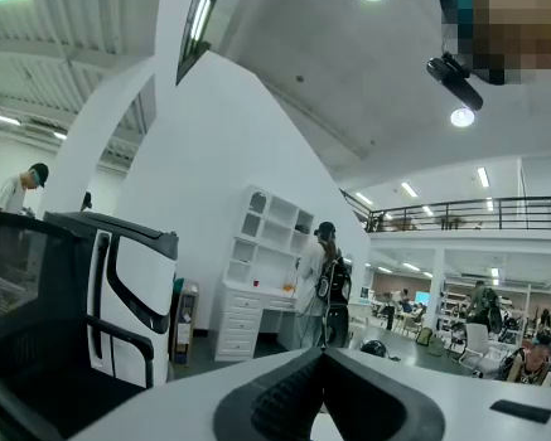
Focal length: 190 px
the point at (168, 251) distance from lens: 0.93 metres
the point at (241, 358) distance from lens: 1.62 metres
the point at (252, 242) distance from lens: 2.20 metres
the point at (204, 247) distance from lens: 2.15 metres
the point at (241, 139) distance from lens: 2.47 metres
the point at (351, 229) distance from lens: 3.22 metres
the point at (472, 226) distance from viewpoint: 3.34 metres
